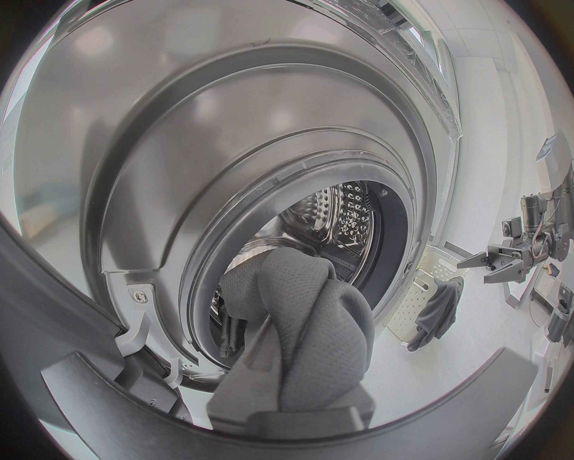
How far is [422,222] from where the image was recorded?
0.209 metres

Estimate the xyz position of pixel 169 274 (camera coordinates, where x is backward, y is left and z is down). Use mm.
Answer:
(-83, 74, 29)

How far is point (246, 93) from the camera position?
62 millimetres

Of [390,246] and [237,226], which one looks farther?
[390,246]

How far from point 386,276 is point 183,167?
12.54 inches

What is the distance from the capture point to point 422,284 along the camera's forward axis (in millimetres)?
435

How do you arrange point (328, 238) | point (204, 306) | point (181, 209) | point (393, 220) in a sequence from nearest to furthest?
point (181, 209) → point (204, 306) → point (393, 220) → point (328, 238)

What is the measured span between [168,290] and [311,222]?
0.448m

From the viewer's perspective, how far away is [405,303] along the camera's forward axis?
501 millimetres

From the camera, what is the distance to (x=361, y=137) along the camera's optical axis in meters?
0.104

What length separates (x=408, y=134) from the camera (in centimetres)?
12.1

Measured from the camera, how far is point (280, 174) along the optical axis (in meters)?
0.086

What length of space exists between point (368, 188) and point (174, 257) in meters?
0.230

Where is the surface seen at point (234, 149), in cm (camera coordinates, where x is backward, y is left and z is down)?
(-7.4, 2.7, -4.2)

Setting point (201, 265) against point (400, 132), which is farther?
point (400, 132)

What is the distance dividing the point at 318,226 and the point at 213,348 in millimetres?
453

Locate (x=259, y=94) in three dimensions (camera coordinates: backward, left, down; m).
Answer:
(-0.065, 0.014, -0.071)

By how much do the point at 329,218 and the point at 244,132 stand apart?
1.528 feet

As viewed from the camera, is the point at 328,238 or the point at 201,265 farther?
the point at 328,238

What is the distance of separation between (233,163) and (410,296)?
0.721m

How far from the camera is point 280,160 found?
85 mm

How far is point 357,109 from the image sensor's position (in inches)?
3.61

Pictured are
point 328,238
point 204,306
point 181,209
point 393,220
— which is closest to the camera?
point 181,209
